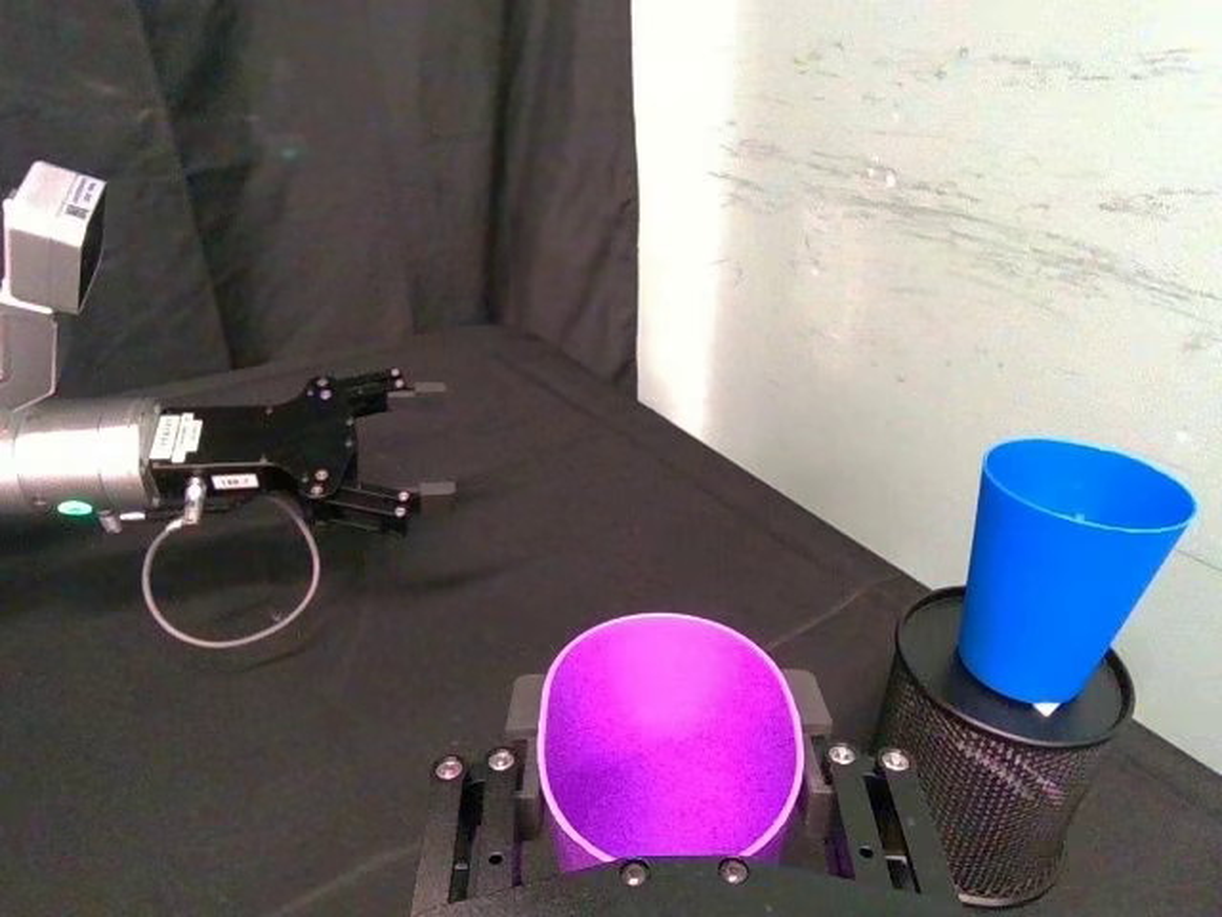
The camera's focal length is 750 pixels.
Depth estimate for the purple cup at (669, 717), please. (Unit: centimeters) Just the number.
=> 17.1
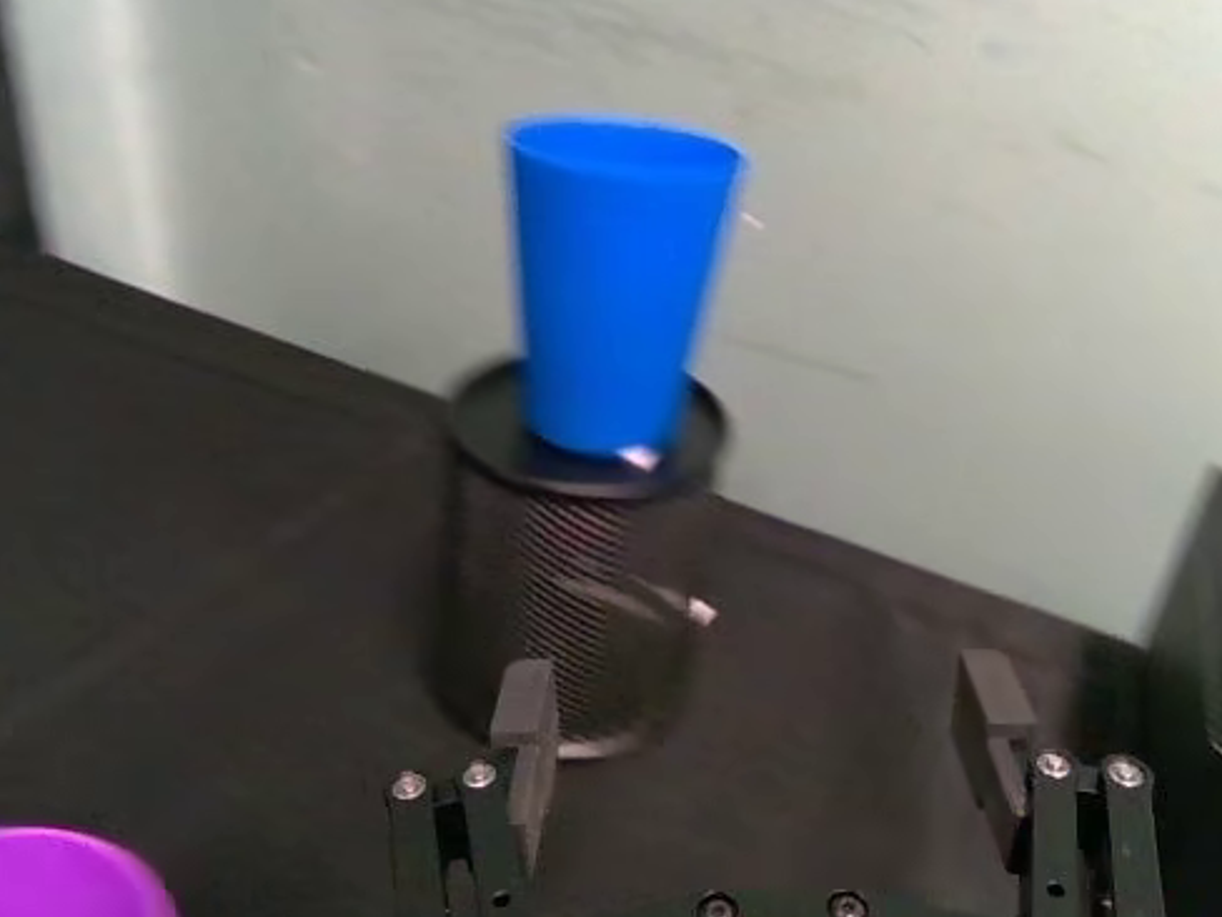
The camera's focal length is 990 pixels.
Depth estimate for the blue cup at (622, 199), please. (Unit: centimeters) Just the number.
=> 23.3
